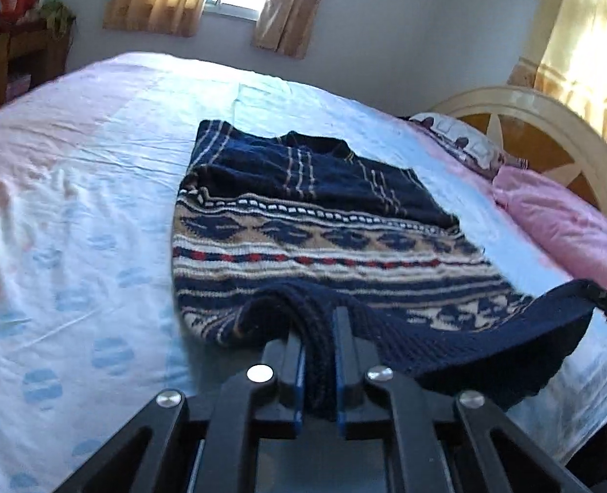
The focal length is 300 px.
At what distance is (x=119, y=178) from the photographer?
0.991 ft

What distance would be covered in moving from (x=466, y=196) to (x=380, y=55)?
1.86m

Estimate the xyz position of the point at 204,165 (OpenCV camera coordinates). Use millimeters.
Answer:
(-116, -94, 324)

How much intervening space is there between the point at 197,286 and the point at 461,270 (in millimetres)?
328

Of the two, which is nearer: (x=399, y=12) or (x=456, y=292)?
(x=456, y=292)

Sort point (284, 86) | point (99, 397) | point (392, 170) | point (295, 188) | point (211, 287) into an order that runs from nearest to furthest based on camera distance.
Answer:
point (99, 397) < point (211, 287) < point (295, 188) < point (392, 170) < point (284, 86)

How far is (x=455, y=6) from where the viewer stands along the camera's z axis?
1522mm

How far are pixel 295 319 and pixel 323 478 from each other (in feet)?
0.38

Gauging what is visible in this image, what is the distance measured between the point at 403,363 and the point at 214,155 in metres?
0.34

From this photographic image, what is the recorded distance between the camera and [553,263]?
1.935 ft

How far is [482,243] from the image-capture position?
49.9 cm

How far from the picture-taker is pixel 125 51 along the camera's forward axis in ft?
4.88

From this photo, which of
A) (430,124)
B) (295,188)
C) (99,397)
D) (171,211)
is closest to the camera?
(99,397)

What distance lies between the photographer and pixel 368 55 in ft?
6.37

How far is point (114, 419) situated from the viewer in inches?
4.79

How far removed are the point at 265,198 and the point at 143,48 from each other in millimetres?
2087

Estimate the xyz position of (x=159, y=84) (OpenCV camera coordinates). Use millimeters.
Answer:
(-390, -428, 642)

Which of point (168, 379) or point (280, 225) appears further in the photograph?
point (280, 225)

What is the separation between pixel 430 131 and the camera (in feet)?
4.31

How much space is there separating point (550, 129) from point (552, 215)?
2.224ft

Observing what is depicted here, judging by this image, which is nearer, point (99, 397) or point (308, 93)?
point (99, 397)

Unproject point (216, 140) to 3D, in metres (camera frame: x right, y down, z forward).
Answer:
(-0.126, -0.152, 0.397)

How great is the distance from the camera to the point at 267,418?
6.6 cm
